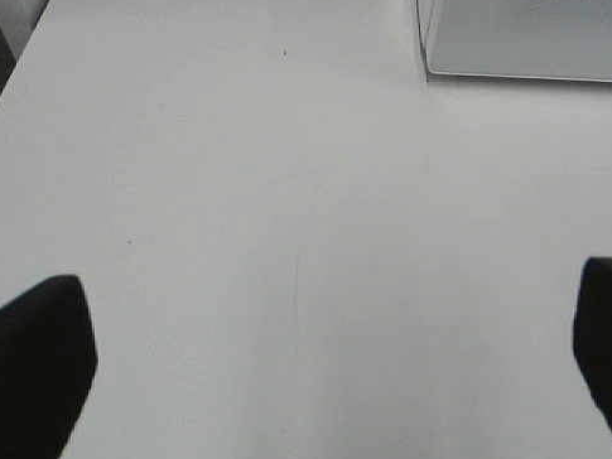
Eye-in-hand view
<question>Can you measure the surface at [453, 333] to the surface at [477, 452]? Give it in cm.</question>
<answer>7.4 centimetres.</answer>
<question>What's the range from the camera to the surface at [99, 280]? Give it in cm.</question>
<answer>42.9 centimetres.</answer>
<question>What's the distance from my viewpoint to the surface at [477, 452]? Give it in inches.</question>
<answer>14.3 inches.</answer>
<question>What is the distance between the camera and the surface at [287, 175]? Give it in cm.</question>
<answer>48.3 centimetres.</answer>
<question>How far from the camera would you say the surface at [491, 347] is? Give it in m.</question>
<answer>0.400 metres.</answer>
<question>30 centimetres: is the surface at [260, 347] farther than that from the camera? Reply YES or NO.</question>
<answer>YES.</answer>
